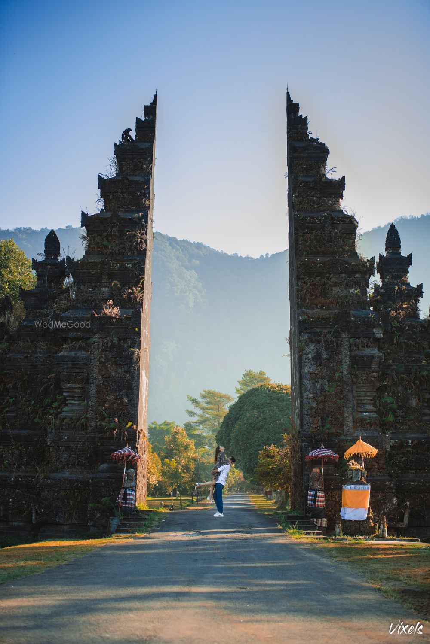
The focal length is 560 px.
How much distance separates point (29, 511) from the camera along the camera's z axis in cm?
1775

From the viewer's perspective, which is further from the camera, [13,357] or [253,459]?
[253,459]

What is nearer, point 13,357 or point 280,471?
point 13,357

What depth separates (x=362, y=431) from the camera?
17.8 meters

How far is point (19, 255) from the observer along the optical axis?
115ft

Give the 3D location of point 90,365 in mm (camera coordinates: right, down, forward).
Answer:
(-4154, 1437, 18547)

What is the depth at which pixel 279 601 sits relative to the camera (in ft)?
23.0

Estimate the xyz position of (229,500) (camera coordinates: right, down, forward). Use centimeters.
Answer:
(136, 1640, 5119)

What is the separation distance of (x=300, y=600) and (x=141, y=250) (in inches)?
604

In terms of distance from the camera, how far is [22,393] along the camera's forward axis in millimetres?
19797

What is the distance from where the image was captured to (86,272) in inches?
791

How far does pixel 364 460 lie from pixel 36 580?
11791mm

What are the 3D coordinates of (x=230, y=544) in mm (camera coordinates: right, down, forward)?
(337, 4915, 12297)

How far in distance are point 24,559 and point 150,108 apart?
1879cm

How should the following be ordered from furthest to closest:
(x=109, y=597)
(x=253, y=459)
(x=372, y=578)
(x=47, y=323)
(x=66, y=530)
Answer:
(x=253, y=459)
(x=47, y=323)
(x=66, y=530)
(x=372, y=578)
(x=109, y=597)

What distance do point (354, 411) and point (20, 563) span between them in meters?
11.6

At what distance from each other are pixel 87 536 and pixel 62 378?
5.15 m

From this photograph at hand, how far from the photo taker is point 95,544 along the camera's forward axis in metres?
12.6

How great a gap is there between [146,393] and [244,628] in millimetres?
16729

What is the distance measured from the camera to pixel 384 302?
74.4 ft

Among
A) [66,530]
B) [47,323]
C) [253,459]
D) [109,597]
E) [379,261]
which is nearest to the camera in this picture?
[109,597]

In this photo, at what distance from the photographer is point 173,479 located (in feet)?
153

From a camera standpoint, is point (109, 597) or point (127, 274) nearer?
point (109, 597)
